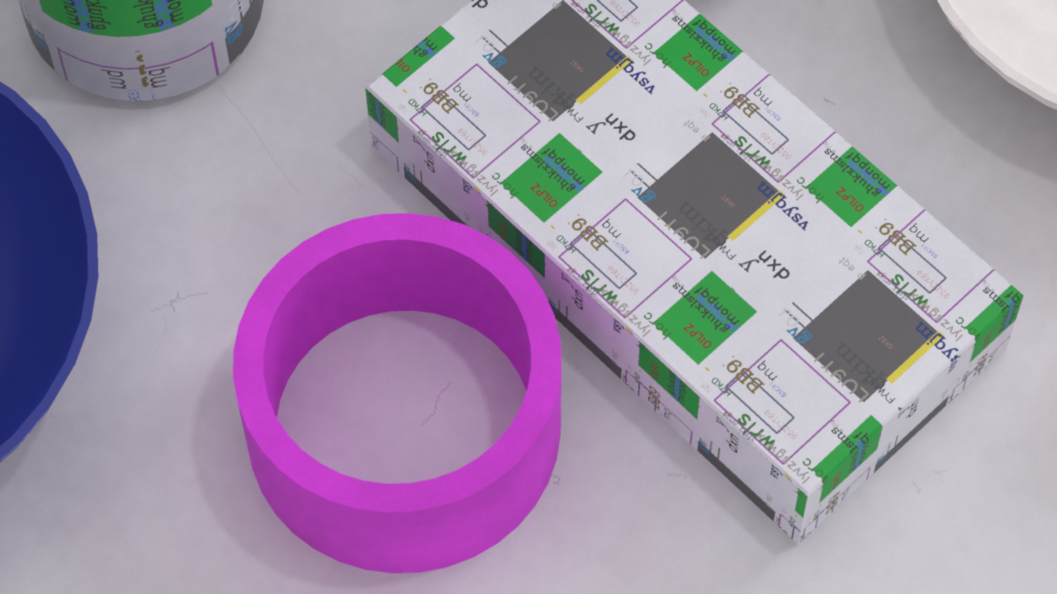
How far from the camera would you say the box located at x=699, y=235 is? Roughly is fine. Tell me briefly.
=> 91 cm from the camera.
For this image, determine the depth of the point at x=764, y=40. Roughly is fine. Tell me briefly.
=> The camera is 98 cm from the point at x=764, y=40.
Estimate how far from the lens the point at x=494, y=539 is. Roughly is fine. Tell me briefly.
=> 91 cm from the camera.
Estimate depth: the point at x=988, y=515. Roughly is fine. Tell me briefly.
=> Close to 91 cm.
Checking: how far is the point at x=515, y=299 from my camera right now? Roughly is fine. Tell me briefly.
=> That's 89 cm.
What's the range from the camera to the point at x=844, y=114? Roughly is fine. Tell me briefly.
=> Approximately 97 cm.
